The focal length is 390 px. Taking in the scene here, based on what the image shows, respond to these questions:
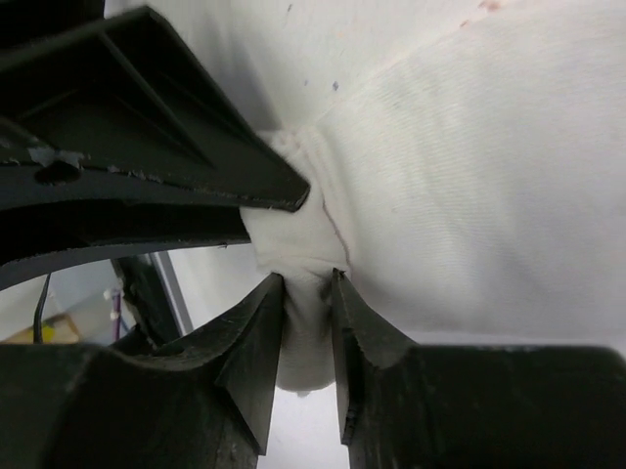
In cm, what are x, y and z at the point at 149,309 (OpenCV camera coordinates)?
(-15.6, 7.0, 34.8)

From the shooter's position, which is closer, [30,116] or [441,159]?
[30,116]

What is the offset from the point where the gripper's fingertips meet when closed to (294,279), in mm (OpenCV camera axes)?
(-5, 0, 2)

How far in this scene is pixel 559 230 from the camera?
0.338 ft

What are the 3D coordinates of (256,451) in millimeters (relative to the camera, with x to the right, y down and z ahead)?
(-17, 58, 100)

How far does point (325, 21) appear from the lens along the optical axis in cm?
12.4

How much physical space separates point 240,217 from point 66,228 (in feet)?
0.206

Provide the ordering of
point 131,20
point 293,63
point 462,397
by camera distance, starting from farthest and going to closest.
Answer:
point 293,63 → point 131,20 → point 462,397

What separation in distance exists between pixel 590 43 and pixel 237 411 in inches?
4.29

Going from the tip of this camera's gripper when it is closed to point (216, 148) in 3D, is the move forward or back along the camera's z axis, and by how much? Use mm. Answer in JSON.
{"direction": "back", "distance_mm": 22}

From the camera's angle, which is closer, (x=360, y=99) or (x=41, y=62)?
(x=41, y=62)

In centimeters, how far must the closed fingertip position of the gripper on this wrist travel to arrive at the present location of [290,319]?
1.9

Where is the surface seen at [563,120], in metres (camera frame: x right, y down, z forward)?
(0.059, -0.027, 0.093)

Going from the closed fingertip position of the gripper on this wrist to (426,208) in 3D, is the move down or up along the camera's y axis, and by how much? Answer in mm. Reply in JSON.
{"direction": "up", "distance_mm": 26}

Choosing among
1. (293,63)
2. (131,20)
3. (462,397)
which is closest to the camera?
(462,397)

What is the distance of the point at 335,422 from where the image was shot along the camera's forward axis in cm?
22.7

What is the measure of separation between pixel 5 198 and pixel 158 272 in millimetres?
230

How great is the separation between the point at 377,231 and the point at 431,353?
0.112 m

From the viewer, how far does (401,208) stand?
0.439 feet

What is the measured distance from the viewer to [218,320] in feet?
0.311

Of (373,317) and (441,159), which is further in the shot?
(441,159)

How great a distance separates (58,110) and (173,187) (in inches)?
1.38

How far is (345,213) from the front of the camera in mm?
151

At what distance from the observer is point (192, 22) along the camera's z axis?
0.165 meters

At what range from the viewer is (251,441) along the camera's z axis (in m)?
0.091

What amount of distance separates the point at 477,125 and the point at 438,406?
3.70 inches

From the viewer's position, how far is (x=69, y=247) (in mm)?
125
